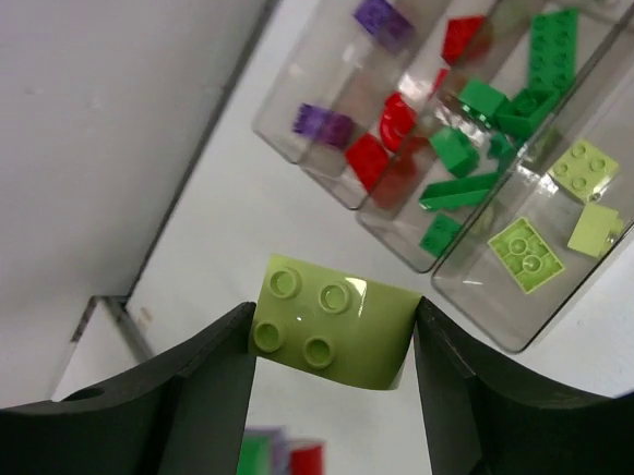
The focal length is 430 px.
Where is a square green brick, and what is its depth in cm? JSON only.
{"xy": [583, 169], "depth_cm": 28.9}
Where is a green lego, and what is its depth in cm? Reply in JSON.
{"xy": [519, 247], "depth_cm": 31.2}
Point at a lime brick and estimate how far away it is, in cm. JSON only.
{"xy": [600, 223], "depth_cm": 27.0}
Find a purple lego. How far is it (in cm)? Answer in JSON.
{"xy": [391, 29], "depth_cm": 35.1}
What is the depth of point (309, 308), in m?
0.13
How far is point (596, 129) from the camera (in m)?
0.30
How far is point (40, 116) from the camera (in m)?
0.48
